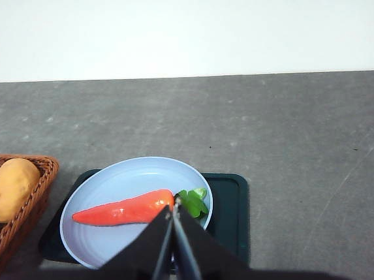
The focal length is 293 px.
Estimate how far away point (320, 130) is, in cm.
51.8
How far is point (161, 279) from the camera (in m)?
0.095
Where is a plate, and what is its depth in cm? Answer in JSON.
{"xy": [123, 177], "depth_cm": 45.9}
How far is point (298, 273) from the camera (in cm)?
5.8
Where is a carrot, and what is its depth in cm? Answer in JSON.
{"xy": [123, 209], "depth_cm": 38.1}
